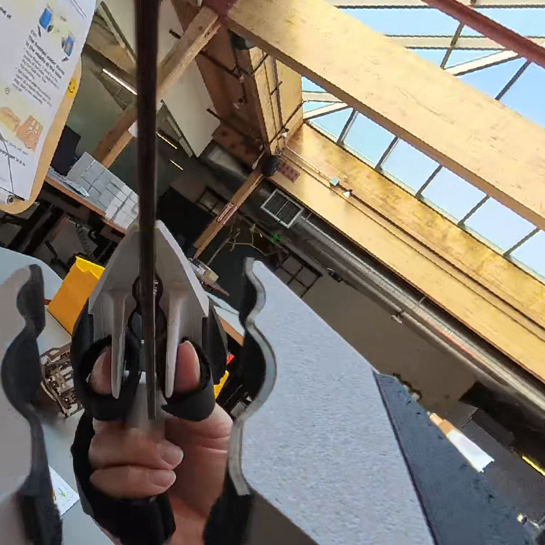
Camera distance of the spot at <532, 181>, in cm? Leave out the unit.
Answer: 463.1
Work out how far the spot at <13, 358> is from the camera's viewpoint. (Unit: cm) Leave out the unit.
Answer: 8.6
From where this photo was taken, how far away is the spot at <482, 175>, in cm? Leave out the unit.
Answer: 464.8
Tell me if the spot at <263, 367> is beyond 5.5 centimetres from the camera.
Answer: yep
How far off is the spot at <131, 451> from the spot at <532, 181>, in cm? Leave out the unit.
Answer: 487.6
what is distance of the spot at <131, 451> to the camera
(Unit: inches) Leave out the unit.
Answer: 9.1
